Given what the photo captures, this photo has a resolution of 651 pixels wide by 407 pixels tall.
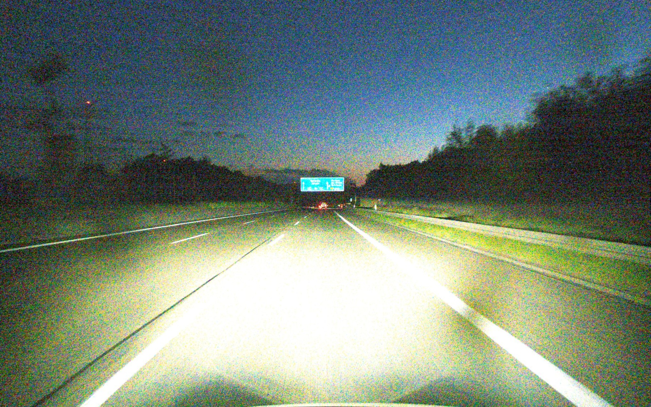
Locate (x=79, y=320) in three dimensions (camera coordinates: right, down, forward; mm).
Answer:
(-3139, 1429, 6832)

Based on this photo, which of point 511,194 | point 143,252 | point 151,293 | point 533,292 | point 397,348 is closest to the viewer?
point 397,348

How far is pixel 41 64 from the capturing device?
22.3 meters

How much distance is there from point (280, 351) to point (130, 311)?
2.87 metres

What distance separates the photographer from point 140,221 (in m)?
30.5

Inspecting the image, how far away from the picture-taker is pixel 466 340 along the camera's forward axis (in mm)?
6220

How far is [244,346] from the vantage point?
5.83 metres

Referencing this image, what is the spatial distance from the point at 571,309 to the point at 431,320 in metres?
2.41

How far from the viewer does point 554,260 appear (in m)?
12.8

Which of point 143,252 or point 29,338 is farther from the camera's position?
point 143,252

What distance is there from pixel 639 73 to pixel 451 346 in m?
21.3

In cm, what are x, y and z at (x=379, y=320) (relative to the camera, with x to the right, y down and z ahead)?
(64, 150, 717)

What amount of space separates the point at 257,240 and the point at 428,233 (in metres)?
9.49

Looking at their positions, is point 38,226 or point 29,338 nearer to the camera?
point 29,338

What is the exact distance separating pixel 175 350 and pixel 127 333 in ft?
3.28

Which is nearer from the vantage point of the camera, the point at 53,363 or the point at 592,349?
the point at 53,363

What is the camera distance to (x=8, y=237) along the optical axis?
17.4 m

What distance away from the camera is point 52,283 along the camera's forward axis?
984 centimetres

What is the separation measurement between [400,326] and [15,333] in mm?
4496

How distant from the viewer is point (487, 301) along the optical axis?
874cm

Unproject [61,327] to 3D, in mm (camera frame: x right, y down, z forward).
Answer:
(-3239, 1453, 6572)

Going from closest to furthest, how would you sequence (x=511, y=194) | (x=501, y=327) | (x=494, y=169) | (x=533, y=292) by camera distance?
(x=501, y=327) < (x=533, y=292) < (x=511, y=194) < (x=494, y=169)

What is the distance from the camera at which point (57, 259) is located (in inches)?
532
